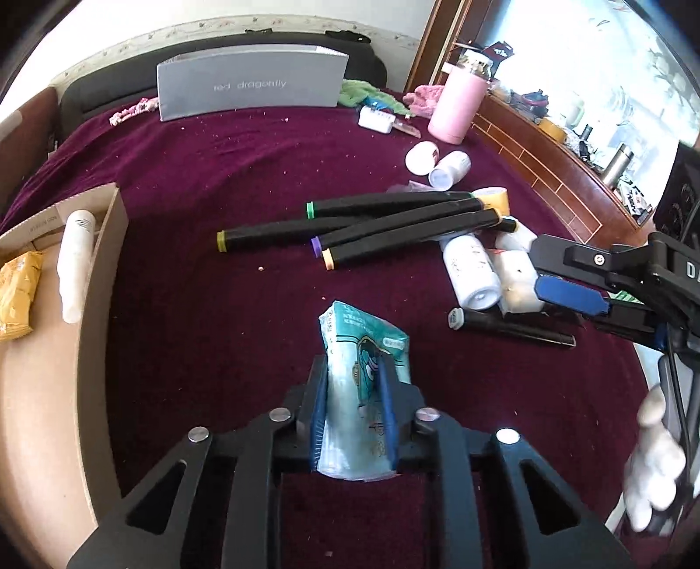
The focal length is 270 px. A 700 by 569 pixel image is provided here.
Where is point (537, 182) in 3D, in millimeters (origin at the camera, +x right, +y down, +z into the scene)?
(674, -412, 735)

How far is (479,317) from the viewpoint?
6.50 inches

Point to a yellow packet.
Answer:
(17, 289)

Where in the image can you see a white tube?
[74, 263]

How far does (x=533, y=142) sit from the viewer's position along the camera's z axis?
2.230 feet

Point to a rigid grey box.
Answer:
(251, 83)

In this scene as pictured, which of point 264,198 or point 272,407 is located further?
point 264,198

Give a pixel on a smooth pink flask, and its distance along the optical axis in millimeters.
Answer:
(457, 104), 323 millimeters

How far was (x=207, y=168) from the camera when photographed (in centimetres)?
21.1

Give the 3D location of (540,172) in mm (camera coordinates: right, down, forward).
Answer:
(678, -444, 709)

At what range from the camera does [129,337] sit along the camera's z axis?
116 mm

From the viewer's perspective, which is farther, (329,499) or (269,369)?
(269,369)

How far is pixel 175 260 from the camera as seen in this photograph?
0.15 meters

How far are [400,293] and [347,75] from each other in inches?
57.15

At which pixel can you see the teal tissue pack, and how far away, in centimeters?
(362, 371), 10.5 centimeters

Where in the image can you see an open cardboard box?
(103, 270)

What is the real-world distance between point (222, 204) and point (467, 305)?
0.20 m

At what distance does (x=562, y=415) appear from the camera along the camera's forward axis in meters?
0.15

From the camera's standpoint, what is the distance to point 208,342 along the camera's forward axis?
13.0cm

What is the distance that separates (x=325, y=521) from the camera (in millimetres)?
93

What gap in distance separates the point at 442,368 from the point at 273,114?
376mm

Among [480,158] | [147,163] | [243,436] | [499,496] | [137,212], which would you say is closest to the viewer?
[499,496]

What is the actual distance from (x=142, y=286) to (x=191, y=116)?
12.03 inches
